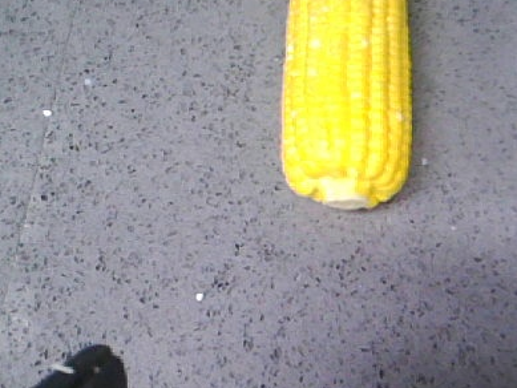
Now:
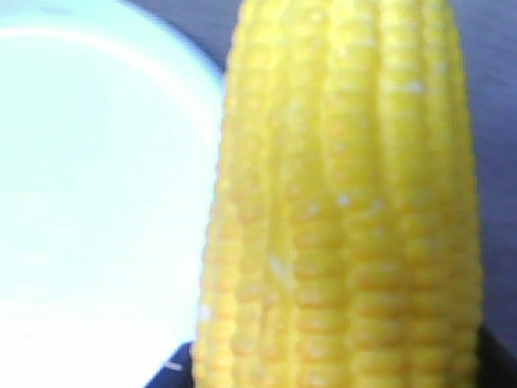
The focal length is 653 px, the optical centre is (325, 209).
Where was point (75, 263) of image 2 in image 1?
out of view
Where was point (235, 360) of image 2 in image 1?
moved
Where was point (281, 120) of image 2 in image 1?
out of view
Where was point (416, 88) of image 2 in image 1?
out of view
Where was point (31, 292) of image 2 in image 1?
out of view
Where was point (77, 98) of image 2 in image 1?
out of view
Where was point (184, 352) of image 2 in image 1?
on the gripper
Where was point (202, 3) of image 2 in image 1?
out of view
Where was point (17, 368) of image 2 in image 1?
out of view
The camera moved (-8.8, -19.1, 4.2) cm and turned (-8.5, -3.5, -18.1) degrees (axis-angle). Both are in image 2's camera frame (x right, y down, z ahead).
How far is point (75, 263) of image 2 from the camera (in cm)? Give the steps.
Match in image 1: out of view, so can't triangulate
Depth by eye ≈ 24.2 cm
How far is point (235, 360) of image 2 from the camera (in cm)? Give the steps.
Match in image 1: it moved, so can't triangulate
Depth by eye ≈ 8.8 cm
